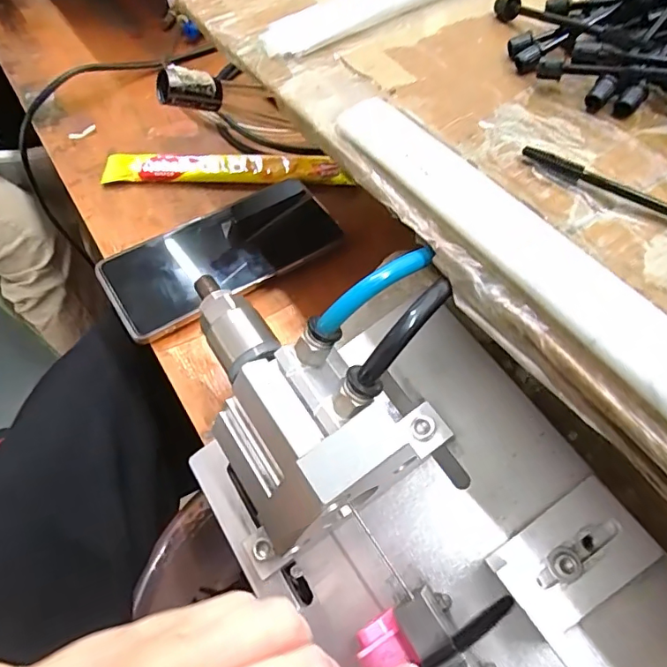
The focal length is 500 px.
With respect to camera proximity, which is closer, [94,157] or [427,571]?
[427,571]

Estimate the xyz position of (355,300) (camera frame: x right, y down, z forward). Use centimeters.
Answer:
(0.8, -1.3, 19.4)

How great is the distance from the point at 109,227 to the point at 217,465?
0.226 meters

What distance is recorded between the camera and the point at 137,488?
1.192ft

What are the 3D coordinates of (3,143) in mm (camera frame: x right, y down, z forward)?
(-473, -272, 712)

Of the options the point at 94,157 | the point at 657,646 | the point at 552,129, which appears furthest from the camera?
the point at 94,157

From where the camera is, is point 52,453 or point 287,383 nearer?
point 287,383

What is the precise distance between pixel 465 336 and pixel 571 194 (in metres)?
0.087

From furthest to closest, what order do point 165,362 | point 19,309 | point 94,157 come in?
point 19,309
point 94,157
point 165,362

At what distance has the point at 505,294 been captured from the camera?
6.94 inches

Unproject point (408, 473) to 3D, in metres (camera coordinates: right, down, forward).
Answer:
(0.035, 0.066, 0.236)

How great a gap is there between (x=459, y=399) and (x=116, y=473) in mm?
263

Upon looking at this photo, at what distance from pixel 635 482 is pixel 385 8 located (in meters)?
0.277

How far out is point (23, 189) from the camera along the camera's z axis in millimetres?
741

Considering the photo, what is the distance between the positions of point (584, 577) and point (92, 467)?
0.323 m

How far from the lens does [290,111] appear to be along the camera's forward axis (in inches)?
9.69

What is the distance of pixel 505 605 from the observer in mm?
172

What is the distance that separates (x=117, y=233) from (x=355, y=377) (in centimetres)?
27.8

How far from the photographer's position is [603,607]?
19.9 centimetres

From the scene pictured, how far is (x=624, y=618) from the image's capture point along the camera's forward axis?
0.196 metres

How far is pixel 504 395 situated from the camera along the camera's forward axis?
0.793 feet

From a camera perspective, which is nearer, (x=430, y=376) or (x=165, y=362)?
(x=430, y=376)

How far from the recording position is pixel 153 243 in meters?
0.349
